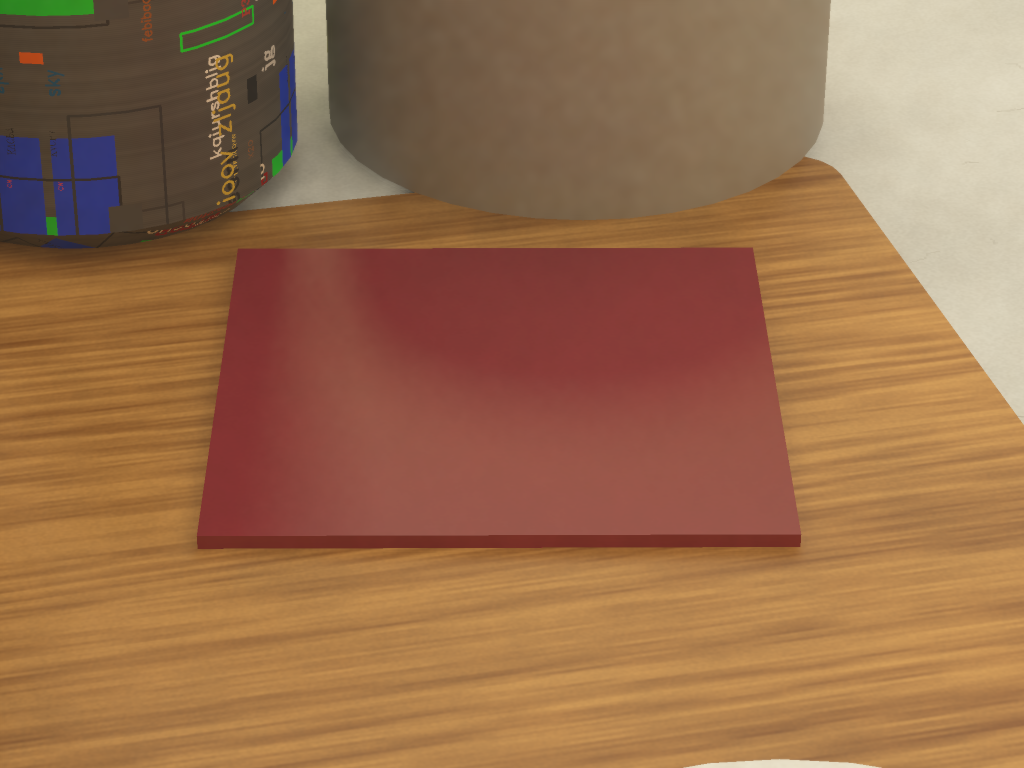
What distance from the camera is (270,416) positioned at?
500 millimetres

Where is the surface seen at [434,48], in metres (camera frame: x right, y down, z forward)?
(-0.014, -0.063, 0.557)

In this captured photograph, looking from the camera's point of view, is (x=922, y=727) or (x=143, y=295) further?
(x=143, y=295)

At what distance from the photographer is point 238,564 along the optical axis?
467 mm

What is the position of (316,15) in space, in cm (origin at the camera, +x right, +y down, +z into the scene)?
(-4.3, -8.0, 64.9)

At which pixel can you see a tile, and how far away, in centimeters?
(497, 402), 50.4 centimeters

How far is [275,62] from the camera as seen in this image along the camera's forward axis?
558 mm

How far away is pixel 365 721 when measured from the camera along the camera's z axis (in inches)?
17.02

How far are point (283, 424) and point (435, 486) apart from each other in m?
0.032

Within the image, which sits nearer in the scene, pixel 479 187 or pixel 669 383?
pixel 669 383

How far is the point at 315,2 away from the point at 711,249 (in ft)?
0.472

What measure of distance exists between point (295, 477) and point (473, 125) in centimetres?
10.4

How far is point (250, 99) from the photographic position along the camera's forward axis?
553 millimetres

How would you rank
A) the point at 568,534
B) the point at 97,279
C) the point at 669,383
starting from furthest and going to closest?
the point at 97,279 > the point at 669,383 > the point at 568,534

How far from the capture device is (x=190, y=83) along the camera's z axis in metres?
0.540

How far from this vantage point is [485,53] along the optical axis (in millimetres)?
552

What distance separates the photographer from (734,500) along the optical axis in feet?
1.569

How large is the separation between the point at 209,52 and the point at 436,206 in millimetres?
57
